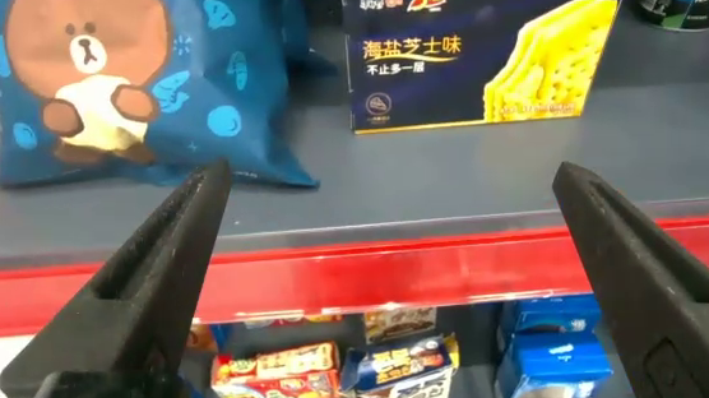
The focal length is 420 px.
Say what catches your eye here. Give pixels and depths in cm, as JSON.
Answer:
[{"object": "cracker box", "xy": [481, 46], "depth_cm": 25.7}, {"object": "bag", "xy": [119, 66], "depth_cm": 22.1}]

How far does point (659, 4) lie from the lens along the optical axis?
0.392m

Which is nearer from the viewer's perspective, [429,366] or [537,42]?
[537,42]

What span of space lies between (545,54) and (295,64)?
19.6 centimetres

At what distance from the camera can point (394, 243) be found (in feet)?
0.771

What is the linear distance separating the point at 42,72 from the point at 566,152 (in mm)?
315

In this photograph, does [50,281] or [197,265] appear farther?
[50,281]

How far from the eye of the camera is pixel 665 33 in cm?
39.3

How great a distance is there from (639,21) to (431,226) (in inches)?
14.08

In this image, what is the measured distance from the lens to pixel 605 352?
512 mm

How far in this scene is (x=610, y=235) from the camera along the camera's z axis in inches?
3.81

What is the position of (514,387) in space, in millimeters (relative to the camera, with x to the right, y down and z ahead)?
(191, 225, 496)

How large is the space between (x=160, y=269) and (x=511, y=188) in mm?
216

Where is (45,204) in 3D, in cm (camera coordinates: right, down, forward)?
(-20.3, 0.4, 27.5)

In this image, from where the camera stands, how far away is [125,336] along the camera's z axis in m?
0.070

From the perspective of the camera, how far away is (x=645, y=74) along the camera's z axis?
1.120 feet

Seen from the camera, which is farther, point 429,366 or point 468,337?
point 468,337

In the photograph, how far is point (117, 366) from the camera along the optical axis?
0.066 m
